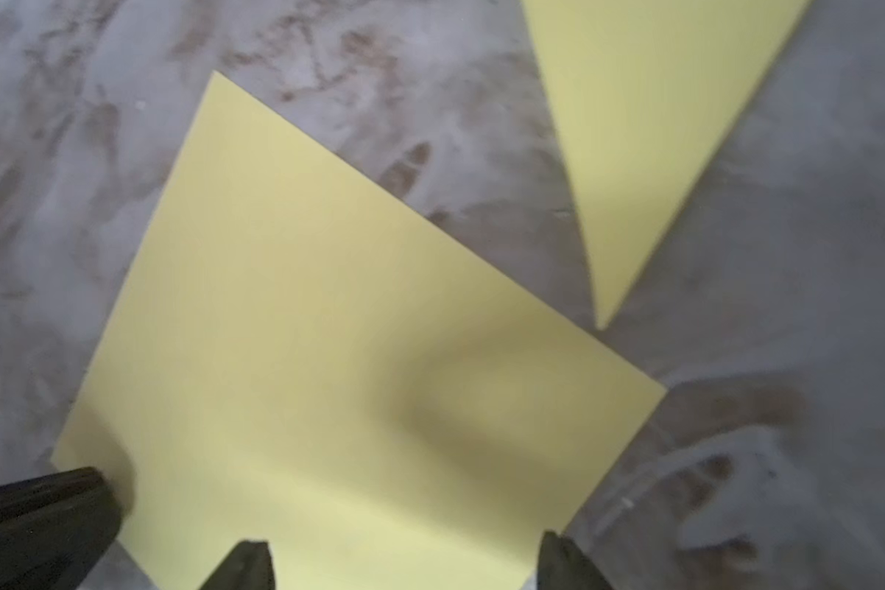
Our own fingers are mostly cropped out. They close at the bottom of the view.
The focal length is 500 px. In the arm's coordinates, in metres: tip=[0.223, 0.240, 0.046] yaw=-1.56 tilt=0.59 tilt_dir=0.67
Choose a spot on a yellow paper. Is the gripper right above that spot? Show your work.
Yellow paper: pixel (339, 397)
Spot straight below the gripper: (459, 494)
Offset right in the picture ≈ -0.034 m
Offset up in the picture ≈ 0.020 m
Picture right, in the arm's axes = (cos(yaw), sin(yaw)) = (cos(-1.56), sin(-1.56)) = (0.011, -1.000)
Picture up, in the arm's axes = (-sin(yaw), cos(yaw)) = (1.000, 0.011)
Move = offset right × picture right + offset up × picture up = -0.034 × (0.011, -1.000) + 0.020 × (1.000, 0.011) = (0.020, 0.034) m
New position = tip + move = (0.223, 0.240) + (0.020, 0.034) = (0.243, 0.274) m
Length of the move = √(0.020² + 0.034²) = 0.039 m
Lined up (within 0.02 m)? 0.039 ≥ 0.02, so no
